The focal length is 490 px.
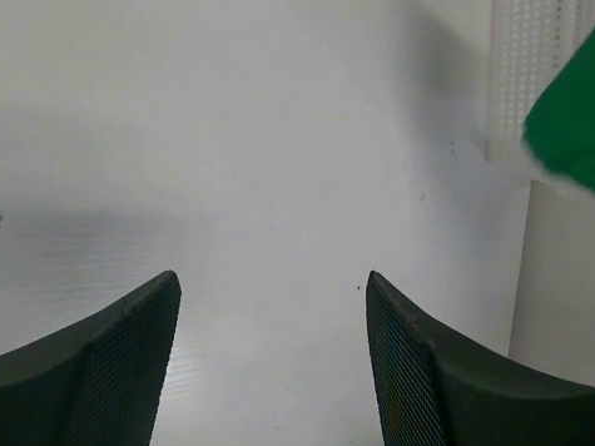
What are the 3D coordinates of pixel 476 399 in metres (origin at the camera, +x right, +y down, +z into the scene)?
(0.022, 0.022, 0.060)

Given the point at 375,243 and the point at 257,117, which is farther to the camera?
the point at 375,243

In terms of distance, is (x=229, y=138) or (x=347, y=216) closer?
(x=229, y=138)

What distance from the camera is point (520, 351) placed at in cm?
84.3

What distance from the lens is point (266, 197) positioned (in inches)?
14.87

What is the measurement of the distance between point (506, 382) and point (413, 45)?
489mm

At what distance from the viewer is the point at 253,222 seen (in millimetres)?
372

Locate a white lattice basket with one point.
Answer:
(534,45)

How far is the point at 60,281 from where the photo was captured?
0.889 ft

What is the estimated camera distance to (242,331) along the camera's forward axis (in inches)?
14.86

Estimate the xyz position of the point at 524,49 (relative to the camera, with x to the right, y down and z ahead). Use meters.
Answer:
(0.280, -0.215, 0.610)

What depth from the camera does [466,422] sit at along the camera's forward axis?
6.3cm

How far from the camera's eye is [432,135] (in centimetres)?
55.6

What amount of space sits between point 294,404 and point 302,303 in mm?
91

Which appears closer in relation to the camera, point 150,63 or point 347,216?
point 150,63

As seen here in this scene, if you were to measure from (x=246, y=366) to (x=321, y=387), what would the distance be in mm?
106

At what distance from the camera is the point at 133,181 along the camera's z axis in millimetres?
296
